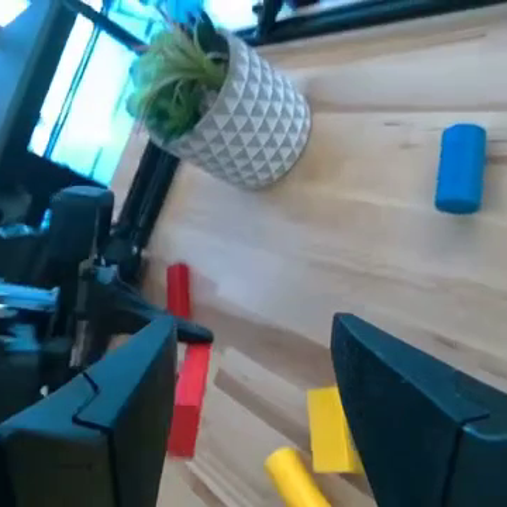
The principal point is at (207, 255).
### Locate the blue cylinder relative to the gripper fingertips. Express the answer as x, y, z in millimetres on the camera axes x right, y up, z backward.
(175, 88, -230)

